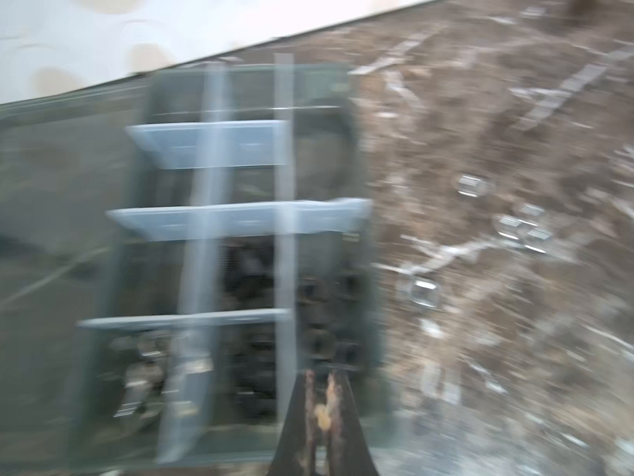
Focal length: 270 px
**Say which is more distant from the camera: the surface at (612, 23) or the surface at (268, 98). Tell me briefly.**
The surface at (612, 23), by depth.

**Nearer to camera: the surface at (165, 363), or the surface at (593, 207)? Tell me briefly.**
I'd say the surface at (165, 363).

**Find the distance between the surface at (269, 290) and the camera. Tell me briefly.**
Looks like 21.6cm.

